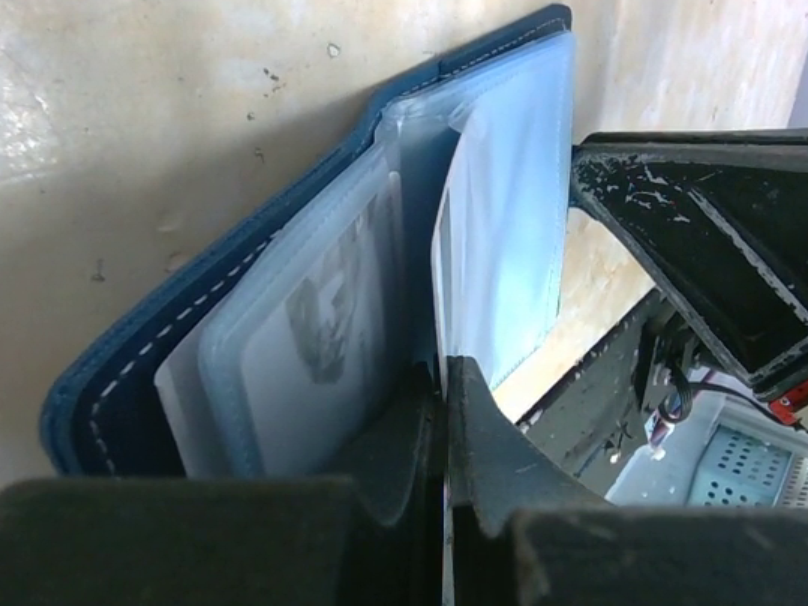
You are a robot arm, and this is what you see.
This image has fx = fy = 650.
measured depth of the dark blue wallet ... 0.087 meters
